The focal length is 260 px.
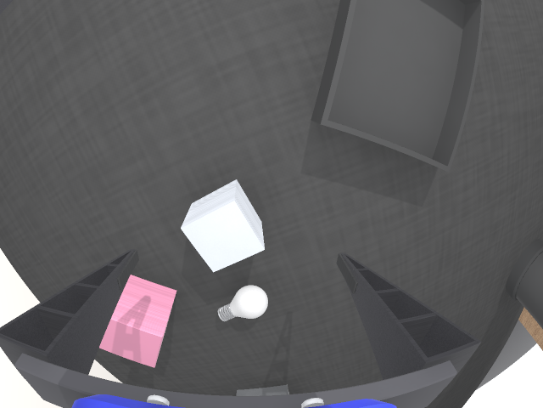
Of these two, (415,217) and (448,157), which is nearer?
(448,157)

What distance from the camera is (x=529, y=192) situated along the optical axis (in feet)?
0.640

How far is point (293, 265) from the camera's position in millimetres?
193

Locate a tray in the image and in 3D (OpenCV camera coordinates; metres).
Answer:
(403,74), at (0.086, -0.081, 0.141)

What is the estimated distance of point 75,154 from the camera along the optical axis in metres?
0.143

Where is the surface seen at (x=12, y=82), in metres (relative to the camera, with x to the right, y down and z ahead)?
(-0.189, -0.093, 0.112)

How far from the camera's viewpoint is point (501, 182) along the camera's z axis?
18.5cm

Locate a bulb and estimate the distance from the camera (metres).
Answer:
[245, 304], 0.176 metres

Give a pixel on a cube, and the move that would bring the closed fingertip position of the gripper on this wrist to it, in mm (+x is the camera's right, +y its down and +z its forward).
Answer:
(139, 321), offset (-72, 54, 26)

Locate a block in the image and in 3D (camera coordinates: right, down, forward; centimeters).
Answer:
(224, 227), at (-2.5, 1.2, 13.7)

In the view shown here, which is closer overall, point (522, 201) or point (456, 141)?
point (456, 141)

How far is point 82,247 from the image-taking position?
6.79 inches

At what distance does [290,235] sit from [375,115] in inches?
3.85

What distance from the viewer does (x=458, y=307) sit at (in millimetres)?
248

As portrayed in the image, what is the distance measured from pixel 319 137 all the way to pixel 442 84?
0.100 metres

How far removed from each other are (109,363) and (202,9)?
37.0 cm

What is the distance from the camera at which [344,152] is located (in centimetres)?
16.2

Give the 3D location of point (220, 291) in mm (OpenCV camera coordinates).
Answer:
(-40, 69, 198)

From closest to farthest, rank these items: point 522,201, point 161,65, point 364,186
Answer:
point 161,65
point 364,186
point 522,201

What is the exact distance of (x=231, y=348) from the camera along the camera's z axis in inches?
9.07

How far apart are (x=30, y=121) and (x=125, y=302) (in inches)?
6.01
